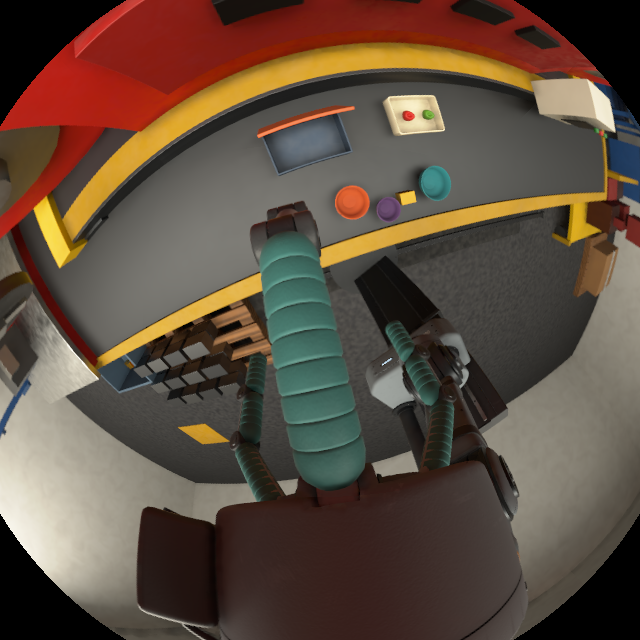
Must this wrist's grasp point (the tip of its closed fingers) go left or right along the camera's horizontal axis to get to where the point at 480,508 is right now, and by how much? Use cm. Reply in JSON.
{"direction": "right", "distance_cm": 3.9}

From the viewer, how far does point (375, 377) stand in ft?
1.92

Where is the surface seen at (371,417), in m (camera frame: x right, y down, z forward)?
(0.720, 1.363, 2.896)

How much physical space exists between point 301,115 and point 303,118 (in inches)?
3.16

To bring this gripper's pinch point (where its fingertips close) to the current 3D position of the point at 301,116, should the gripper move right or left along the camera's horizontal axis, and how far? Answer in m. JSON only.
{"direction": "left", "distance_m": 0.036}

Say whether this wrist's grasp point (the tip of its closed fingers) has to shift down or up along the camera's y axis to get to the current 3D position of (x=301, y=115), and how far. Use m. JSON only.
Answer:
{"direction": "up", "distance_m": 0.443}

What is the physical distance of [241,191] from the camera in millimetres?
531

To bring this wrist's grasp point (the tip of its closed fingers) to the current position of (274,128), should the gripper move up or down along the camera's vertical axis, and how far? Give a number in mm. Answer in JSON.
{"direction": "up", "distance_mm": 357}

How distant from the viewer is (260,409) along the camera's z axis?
0.15 meters

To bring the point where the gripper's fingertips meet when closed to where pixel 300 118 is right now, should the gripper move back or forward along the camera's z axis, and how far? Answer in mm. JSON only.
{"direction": "forward", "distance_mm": 139}

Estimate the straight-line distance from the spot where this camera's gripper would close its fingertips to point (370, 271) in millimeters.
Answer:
1200

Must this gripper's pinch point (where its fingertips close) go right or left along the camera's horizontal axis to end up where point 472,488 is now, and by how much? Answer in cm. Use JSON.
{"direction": "right", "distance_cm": 3.8}

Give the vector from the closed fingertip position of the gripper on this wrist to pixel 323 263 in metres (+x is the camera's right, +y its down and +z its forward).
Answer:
(0.013, -0.165, 0.499)

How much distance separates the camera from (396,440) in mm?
3616

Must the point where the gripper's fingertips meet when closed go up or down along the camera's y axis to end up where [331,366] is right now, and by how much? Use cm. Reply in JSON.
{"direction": "down", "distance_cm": 1.7}

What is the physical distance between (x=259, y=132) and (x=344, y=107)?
179 millimetres

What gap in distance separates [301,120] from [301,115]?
3.21 inches

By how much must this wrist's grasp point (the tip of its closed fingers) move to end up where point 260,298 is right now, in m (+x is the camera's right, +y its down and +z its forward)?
(-0.440, -0.152, 1.457)

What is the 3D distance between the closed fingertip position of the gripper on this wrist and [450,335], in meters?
0.47

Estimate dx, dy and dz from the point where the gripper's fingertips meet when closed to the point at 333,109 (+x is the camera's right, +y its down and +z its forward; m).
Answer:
(0.030, -0.413, 0.135)
